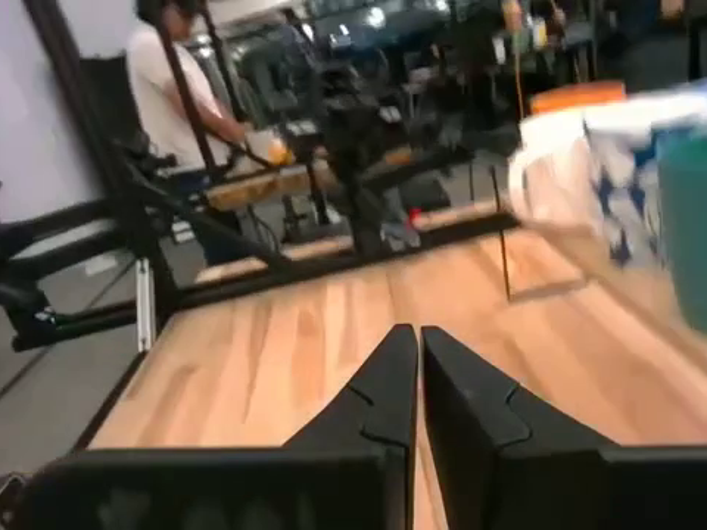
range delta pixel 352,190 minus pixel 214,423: 26.0 centimeters
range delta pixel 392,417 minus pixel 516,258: -64.8 centimeters
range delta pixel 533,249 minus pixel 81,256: -13.8 centimeters
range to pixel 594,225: 39.1 centimeters
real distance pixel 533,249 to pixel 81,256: 76.4 centimeters
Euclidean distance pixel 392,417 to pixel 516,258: 69.2 centimeters
